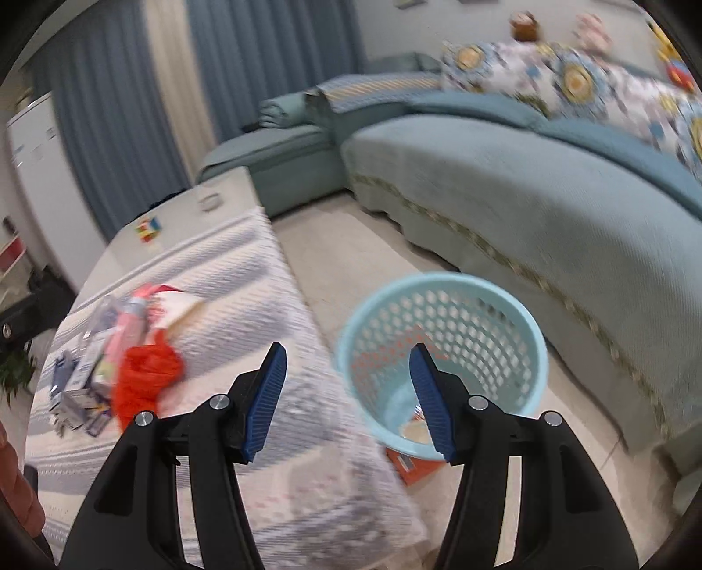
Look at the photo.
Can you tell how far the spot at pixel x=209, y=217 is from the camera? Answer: about 25.0 in
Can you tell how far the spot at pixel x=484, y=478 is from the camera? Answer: about 1.8 in
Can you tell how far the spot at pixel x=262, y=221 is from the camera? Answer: about 20.6 in
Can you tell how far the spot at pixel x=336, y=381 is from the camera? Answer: about 9.1 in
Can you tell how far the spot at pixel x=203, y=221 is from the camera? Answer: about 24.6 in
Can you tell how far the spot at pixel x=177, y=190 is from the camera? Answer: about 78.1 in
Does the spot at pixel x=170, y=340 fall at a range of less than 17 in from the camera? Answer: yes
